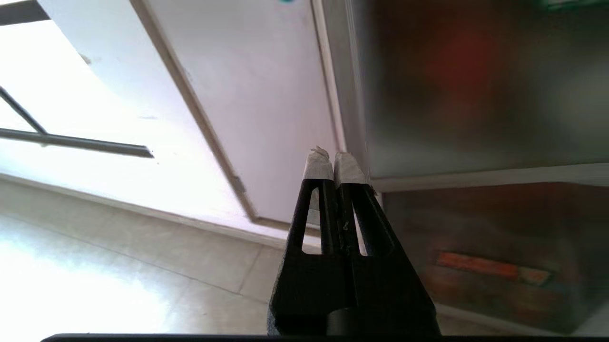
> In terms of distance to the camera, which is greater: the point at x=555, y=309 or the point at x=423, y=117?
The point at x=555, y=309
> In terms of distance to the camera, which is greater: the point at x=227, y=53 or the point at x=201, y=275?
The point at x=201, y=275
> In terms of distance to the camera, which is greater: the point at x=525, y=251 or the point at x=147, y=317?
The point at x=147, y=317
> Tell me the distance from the viewpoint to the point at x=210, y=193. A rough figure will do. Say it as you would aloud.
One hundred fifty centimetres
> Compute the norm of the vector from the point at x=210, y=193 to the point at x=525, y=251. A rough figure will do. Say it as you would aloud.
One hundred twenty-six centimetres
